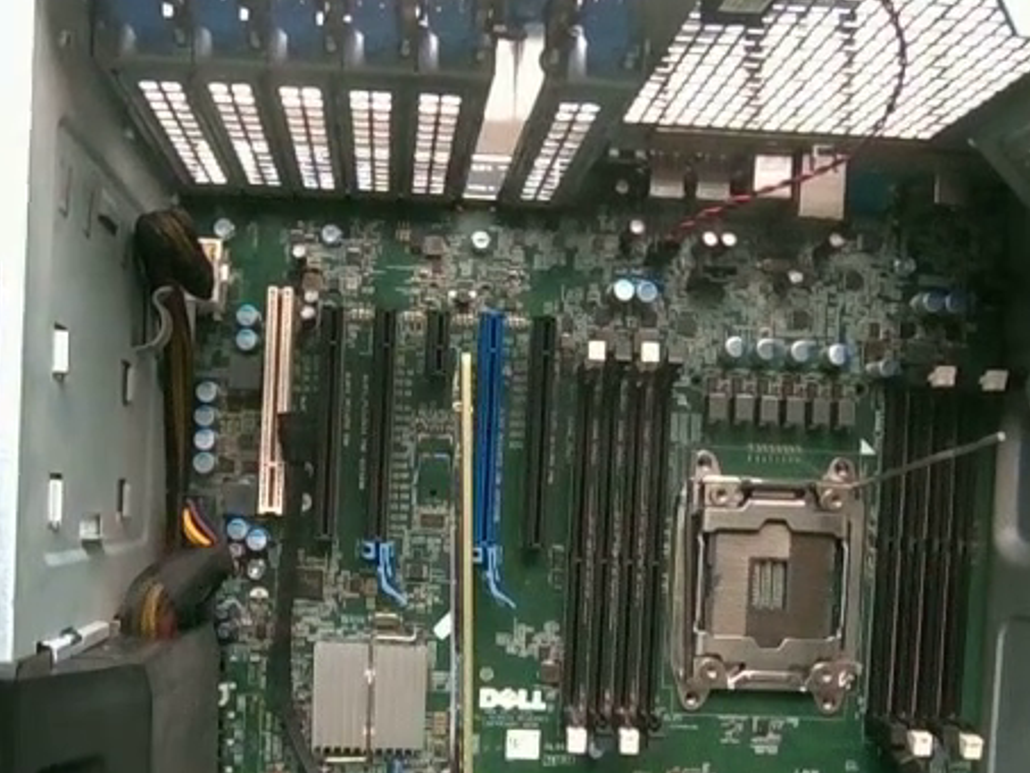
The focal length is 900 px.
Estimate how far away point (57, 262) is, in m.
0.230
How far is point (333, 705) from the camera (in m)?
0.347
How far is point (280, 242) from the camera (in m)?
0.352
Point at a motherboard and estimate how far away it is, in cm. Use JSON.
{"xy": [724, 562], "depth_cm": 35.6}
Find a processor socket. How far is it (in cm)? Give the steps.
Location: (765, 592)
Edges: (764, 688), (771, 481)
Size in the image = sqrt((771 - 764)^2 + (688 - 481)^2) = 207 px
Real size ≈ 8.2 cm
Distance from the camera = focal length * real size / size in the image = 900 * 8.2 / 207 = 35.7 cm
